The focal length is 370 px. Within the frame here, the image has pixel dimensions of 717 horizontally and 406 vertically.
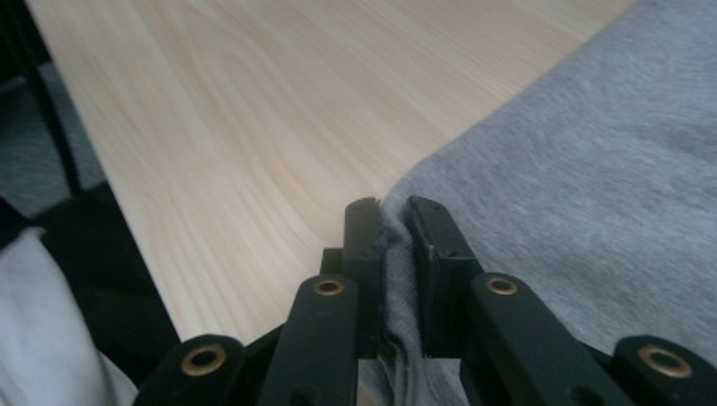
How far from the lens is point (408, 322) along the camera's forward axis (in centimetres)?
8.3

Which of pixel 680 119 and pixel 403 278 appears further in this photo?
pixel 680 119

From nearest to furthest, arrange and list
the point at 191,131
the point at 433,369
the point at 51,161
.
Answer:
the point at 433,369, the point at 191,131, the point at 51,161

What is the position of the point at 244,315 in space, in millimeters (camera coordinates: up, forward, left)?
(-28, 91, 28)

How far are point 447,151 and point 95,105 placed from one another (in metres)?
0.148

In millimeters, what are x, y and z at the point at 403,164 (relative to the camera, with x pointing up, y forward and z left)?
(12, 116, -14)

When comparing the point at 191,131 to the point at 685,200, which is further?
the point at 191,131

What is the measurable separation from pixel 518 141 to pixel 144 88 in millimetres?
155

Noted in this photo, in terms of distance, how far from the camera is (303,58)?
0.162 m

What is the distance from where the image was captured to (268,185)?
0.117 metres

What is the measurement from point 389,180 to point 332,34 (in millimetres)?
93

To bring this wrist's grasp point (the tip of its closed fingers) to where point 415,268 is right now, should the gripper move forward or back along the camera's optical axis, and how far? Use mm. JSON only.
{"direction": "back", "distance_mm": 23}

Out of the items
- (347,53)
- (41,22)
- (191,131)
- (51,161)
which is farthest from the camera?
(51,161)

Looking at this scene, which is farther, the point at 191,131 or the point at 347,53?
the point at 347,53

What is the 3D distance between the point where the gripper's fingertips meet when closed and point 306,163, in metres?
0.033

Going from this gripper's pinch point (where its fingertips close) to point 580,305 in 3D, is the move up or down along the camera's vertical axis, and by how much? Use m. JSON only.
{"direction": "down", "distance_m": 0.018}

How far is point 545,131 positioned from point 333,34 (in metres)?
0.102

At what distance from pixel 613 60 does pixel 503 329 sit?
0.142 m

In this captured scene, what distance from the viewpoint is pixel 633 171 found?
4.19 inches

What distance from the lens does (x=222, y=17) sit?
0.185 m

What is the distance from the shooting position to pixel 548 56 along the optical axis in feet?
0.497

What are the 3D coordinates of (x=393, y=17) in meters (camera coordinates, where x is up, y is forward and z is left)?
(0.088, 0.174, -0.017)

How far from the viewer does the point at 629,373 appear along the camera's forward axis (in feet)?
0.176

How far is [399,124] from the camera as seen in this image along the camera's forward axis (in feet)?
0.426

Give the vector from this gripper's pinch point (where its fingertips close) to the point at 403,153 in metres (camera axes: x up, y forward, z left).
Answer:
(0.023, 0.007, -0.006)

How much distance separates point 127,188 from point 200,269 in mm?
48

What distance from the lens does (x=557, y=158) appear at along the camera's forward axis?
112 millimetres
